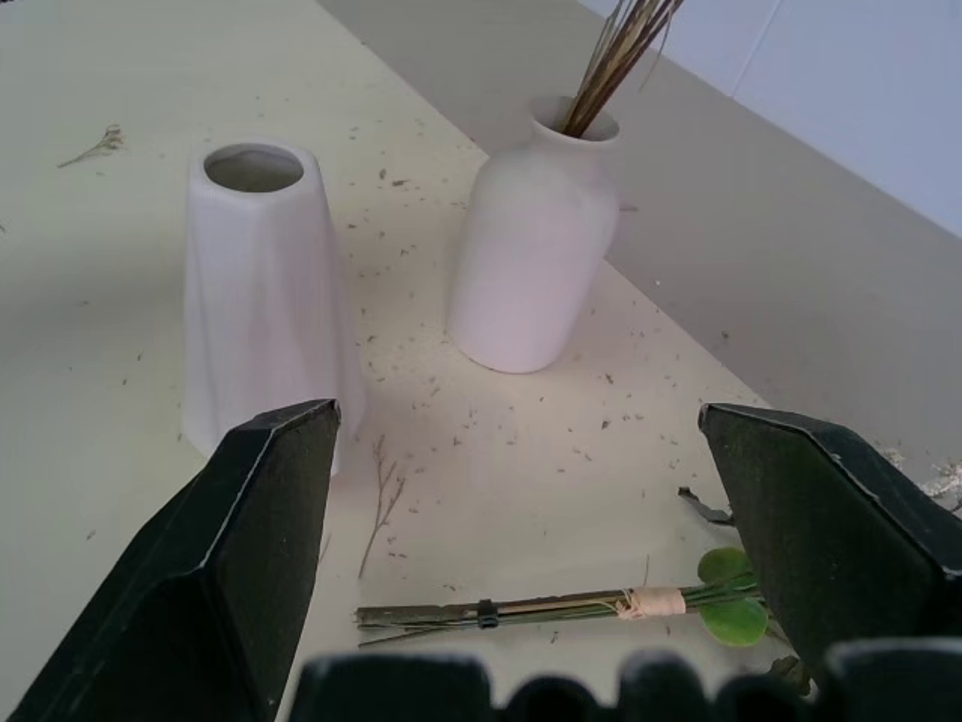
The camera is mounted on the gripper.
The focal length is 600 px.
To approach the stray twig from the side facing the rounded white vase, do I come in from the right or left, in the camera view? -> Right
Which side of the stray twig would I tap, left or right as seen in the image, to move it closer to the rounded white vase? -> Left
If you spun the picture half a turn, which of the rounded white vase or the stray twig would sit lower in the frame? -> The rounded white vase
With y measured upward from the image's bottom edge, is the y of the rounded white vase less than the y of the stray twig? -> No
